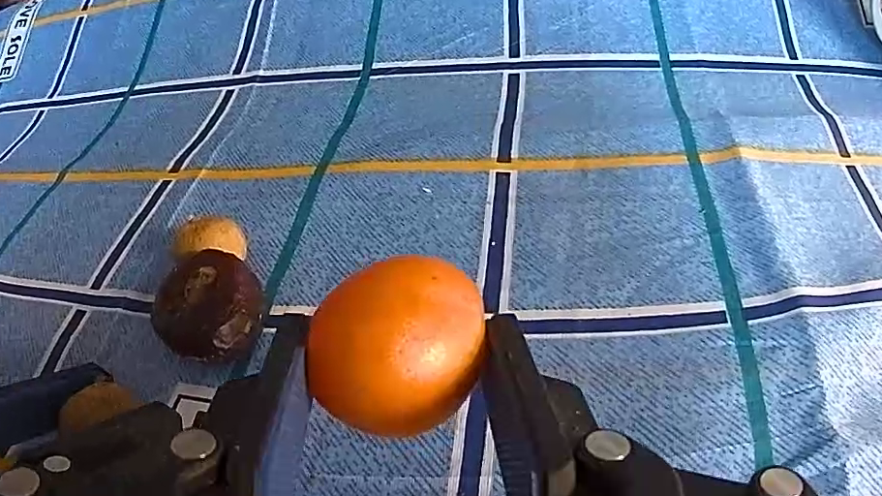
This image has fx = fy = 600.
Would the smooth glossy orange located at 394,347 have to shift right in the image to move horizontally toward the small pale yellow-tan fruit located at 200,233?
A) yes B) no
B
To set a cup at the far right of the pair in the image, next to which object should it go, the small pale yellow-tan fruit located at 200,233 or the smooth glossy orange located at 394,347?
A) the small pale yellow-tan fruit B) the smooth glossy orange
B
